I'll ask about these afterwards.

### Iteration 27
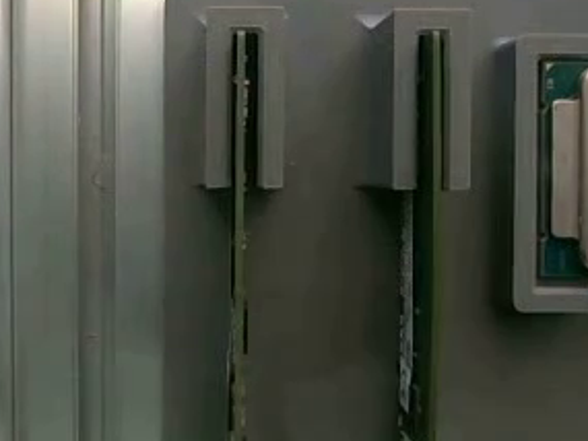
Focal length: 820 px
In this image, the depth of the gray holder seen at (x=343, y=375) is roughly 0.183 meters.
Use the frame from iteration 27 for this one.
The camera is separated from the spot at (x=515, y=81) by 0.175 meters.

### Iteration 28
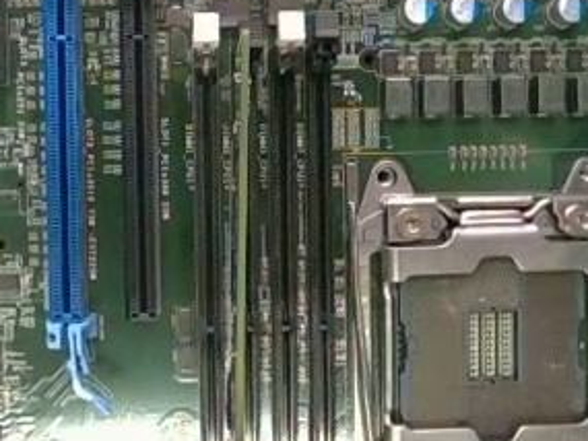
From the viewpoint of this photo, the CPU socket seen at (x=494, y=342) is 0.234 meters away.
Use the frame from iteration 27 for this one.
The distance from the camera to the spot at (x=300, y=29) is 0.179 meters.

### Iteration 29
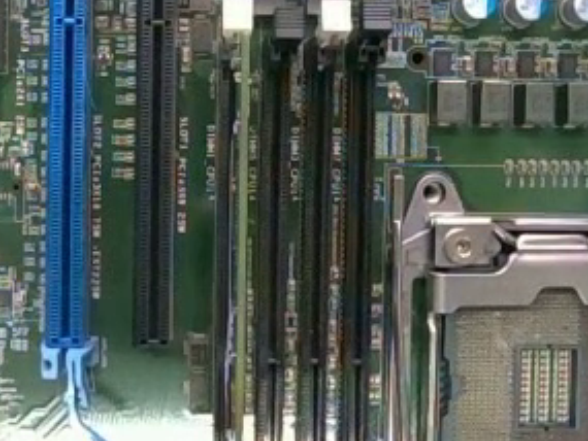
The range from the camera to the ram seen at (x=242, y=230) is 0.192 meters.
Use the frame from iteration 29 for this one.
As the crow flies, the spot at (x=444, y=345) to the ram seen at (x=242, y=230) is 0.057 meters.

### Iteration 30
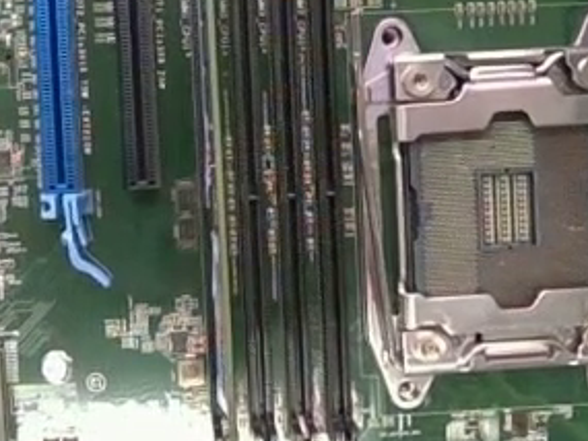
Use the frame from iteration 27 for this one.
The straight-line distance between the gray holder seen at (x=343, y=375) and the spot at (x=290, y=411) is 0.014 meters.

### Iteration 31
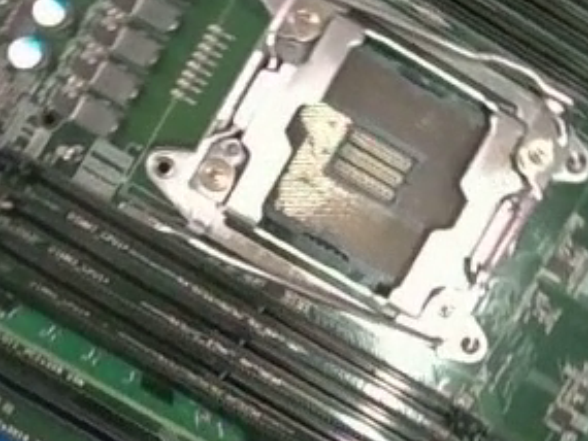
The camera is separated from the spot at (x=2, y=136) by 0.206 meters.
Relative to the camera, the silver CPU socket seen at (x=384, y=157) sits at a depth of 0.219 meters.
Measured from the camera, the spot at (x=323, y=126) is 0.214 meters away.

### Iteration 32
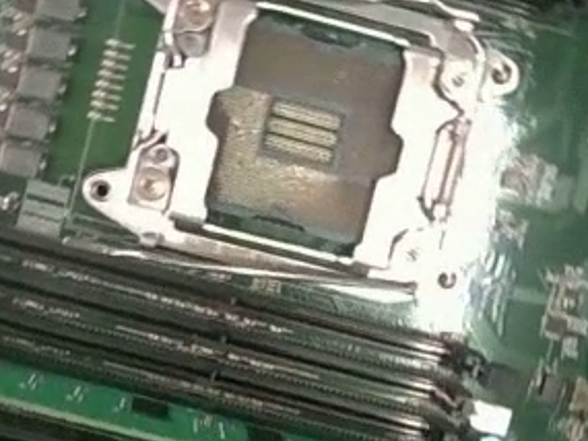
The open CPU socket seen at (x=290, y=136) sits 0.212 meters from the camera.
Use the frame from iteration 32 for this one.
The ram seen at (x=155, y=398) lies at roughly 0.209 meters from the camera.
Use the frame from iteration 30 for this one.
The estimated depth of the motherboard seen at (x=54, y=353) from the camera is 0.212 meters.
